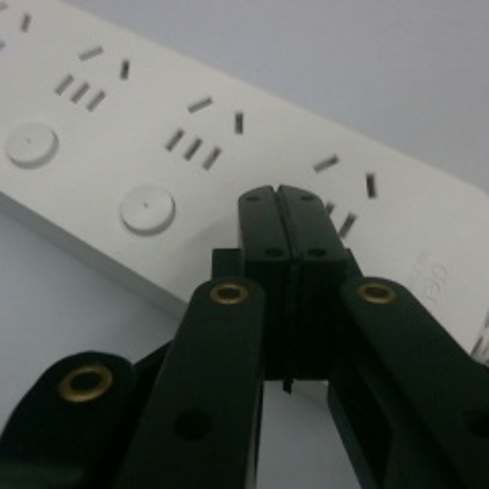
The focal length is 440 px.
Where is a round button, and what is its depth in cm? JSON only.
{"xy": [147, 208], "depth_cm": 11.7}
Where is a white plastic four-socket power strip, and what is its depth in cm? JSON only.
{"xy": [98, 133], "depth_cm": 12.9}
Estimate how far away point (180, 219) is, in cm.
11.8
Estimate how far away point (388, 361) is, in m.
0.061
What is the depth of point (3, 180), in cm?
12.4
